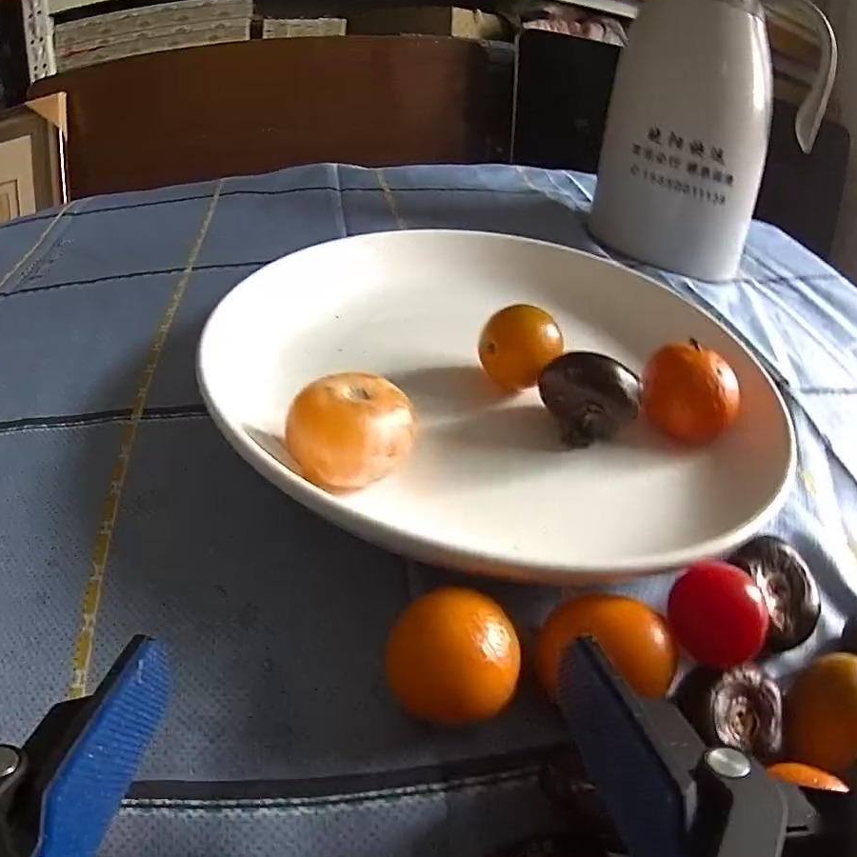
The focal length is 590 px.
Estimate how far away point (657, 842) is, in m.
0.063
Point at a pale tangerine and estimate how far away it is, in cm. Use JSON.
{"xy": [349, 432], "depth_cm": 18.1}
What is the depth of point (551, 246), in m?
0.319
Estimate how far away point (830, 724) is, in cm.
11.8
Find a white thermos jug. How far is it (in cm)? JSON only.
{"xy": [681, 113], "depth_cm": 31.5}
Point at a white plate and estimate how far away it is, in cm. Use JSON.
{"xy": [371, 304], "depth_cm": 30.4}
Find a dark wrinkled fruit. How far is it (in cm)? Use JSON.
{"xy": [590, 399], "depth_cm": 20.9}
